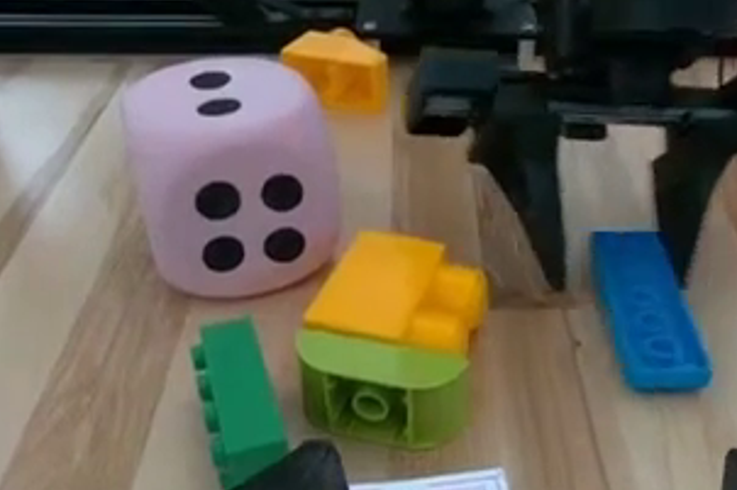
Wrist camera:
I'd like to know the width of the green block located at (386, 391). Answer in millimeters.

37mm

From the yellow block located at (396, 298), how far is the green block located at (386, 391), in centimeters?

4.1cm

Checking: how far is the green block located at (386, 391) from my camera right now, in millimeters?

278mm

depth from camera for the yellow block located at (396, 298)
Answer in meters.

0.301m

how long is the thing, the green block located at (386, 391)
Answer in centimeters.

6.0cm

